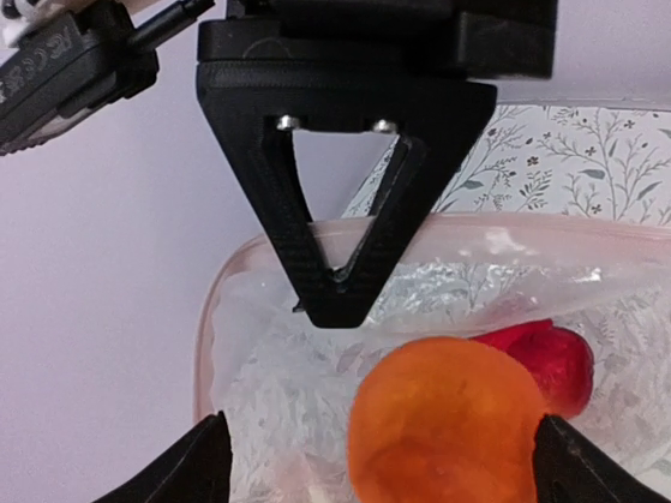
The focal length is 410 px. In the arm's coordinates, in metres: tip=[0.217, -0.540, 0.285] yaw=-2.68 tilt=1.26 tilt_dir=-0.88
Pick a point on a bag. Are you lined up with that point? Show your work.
Bag: pixel (657, 298)
Spot straight below the gripper: (417, 450)
Gap right in the image ≈ 0.104 m
Gap up in the image ≈ 0.139 m
Image right, in the arm's axes = (cos(yaw), sin(yaw)) = (cos(-2.68), sin(-2.68)) = (-0.895, -0.445)
Image up, in the arm's axes = (-sin(yaw), cos(yaw)) = (0.445, -0.895)
Move = gap right * image right + gap up * image up = 0.104 * (-0.895, -0.445) + 0.139 * (0.445, -0.895) = (-0.031, -0.171) m
New position = tip + move = (0.217, -0.540) + (-0.031, -0.171) = (0.186, -0.711) m
Distance to move = sqrt((-0.031)^2 + (-0.171)^2) = 0.174 m
Lined up (within 0.02 m)? 0.174 >= 0.02, so no
